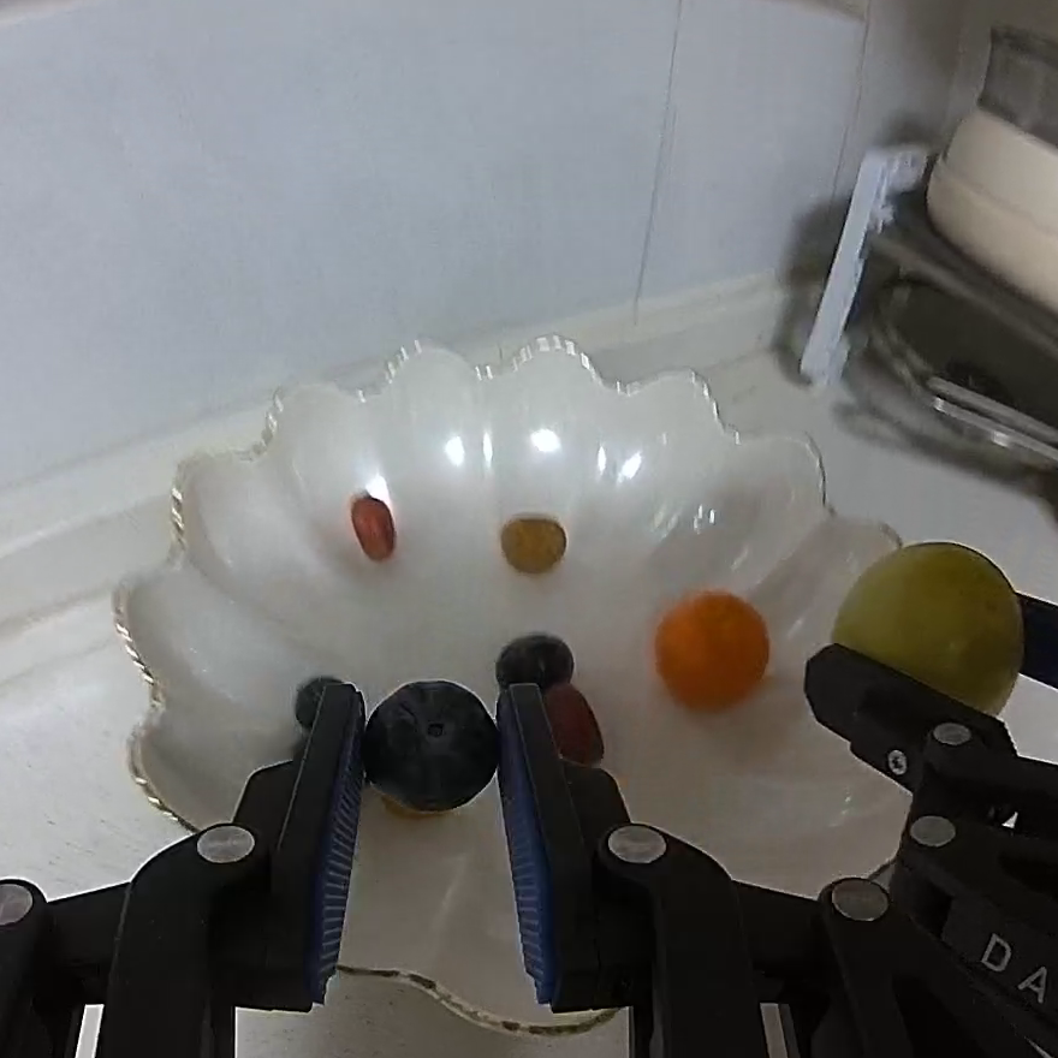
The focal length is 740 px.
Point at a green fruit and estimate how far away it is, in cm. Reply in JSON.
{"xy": [934, 610], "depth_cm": 13.1}
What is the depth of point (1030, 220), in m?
0.27
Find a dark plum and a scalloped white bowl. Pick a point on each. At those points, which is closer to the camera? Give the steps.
Dark plum: pixel (427, 739), depth ≈ 11.1 cm
Scalloped white bowl: pixel (267, 593), depth ≈ 28.9 cm
Depths: 11.1 < 28.9
Closer: dark plum
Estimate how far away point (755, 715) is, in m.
0.26
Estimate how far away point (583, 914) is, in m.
0.07
